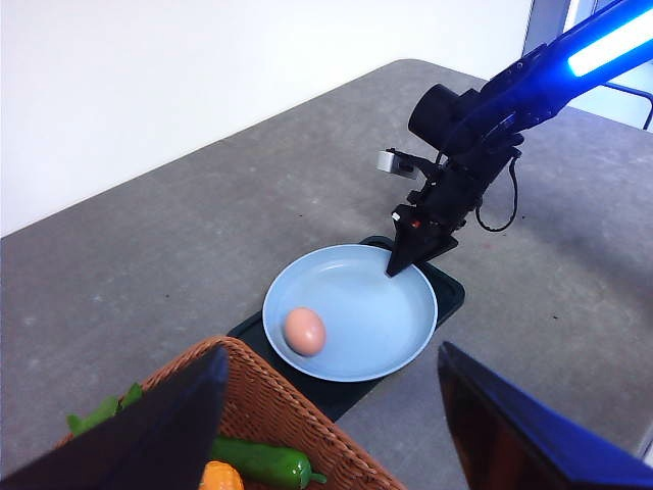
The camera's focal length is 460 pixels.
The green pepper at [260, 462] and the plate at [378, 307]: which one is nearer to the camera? the green pepper
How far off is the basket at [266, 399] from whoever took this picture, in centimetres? about 44.2 cm
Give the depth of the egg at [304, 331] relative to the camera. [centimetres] about 50.4 cm
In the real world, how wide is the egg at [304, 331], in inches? about 2.2 in
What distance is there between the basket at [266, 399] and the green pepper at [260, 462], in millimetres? about 59 mm
